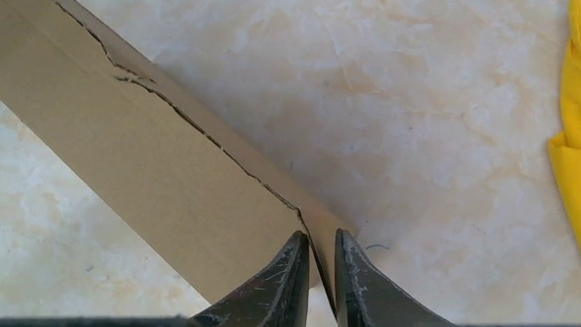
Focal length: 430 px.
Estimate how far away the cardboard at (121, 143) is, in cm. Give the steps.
True span: about 6.3 cm
Edge pixels: (88, 184), (173, 82)
Apparent span = sqrt((173 - 88)^2 + (184 - 82)^2) = 133 px
Depth = focal length * true span / apparent span = 430 * 6.3 / 133 = 20.4 cm
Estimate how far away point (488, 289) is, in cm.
34.6
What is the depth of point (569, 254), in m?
0.344
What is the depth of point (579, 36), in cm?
34.2
